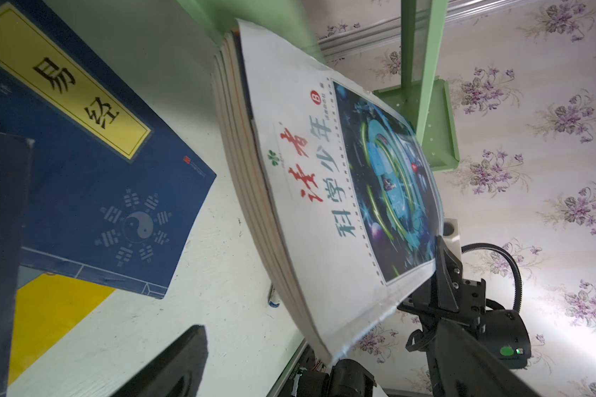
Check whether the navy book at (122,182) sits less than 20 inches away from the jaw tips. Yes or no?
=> yes
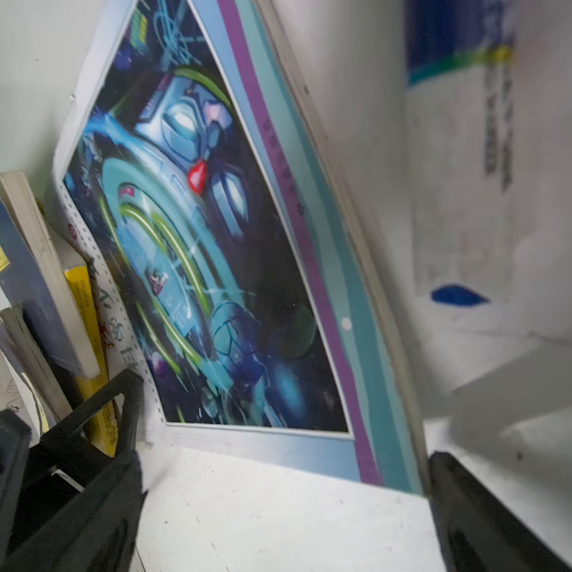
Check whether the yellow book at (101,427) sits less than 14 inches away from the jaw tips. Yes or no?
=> yes
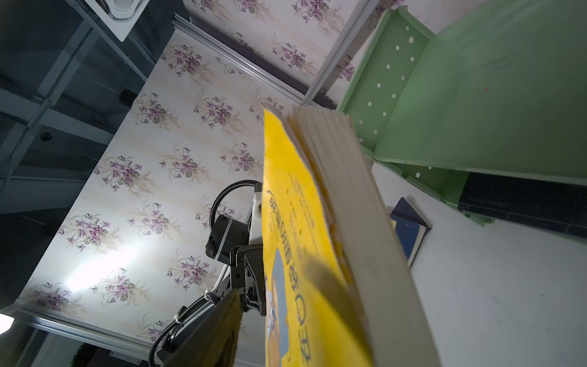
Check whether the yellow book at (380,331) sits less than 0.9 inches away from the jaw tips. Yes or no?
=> no
